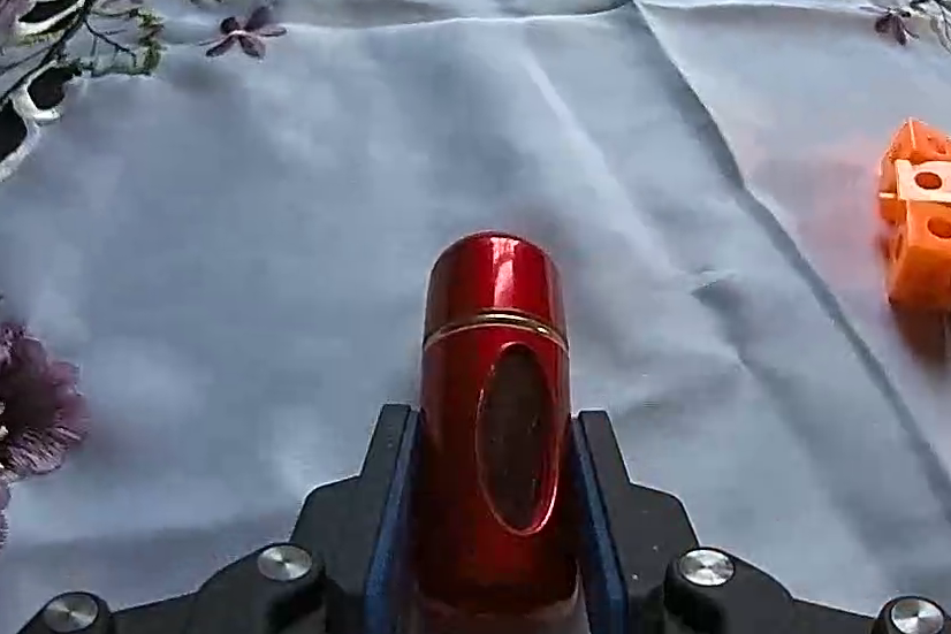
Is a right pan the correct fix for the white embroidered cloth near (312, 66) being off-centre? no
If the white embroidered cloth near (312, 66) were shoved to the left across the picture, would it head toward the middle or the edge? the edge
